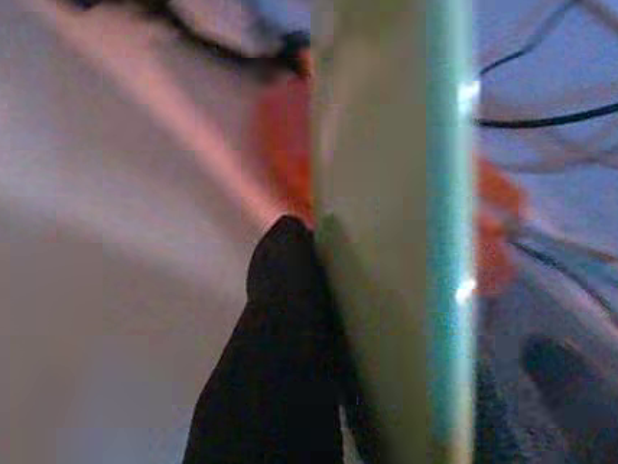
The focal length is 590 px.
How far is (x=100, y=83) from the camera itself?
293mm

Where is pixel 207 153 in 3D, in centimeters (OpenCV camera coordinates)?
(-5.5, -4.1, 31.0)

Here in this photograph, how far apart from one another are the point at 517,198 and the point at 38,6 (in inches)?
13.29

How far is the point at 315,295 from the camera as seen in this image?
7.5cm

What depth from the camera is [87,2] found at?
1.128 feet

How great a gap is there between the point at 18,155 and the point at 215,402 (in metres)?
0.188

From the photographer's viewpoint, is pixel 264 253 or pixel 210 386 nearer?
pixel 210 386

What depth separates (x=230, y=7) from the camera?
48.9cm

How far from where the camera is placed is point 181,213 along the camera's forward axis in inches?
10.17

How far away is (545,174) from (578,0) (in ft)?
0.503

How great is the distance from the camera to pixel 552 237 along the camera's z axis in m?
0.564

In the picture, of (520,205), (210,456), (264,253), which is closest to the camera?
(210,456)

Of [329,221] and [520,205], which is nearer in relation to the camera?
[329,221]

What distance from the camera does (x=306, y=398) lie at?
63 millimetres

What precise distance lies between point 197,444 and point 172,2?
16.17 inches

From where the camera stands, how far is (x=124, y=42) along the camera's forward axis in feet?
1.121

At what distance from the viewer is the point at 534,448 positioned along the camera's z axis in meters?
0.062

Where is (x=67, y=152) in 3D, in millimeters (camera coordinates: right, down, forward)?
(-100, -32, 236)

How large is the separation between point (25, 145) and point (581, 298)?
51.0cm

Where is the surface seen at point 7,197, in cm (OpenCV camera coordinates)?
(-10.5, -1.2, 19.9)

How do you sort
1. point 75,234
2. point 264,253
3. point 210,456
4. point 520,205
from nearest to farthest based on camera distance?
point 210,456, point 264,253, point 75,234, point 520,205

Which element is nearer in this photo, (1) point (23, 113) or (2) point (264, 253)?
(2) point (264, 253)

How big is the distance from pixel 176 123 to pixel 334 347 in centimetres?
26.3
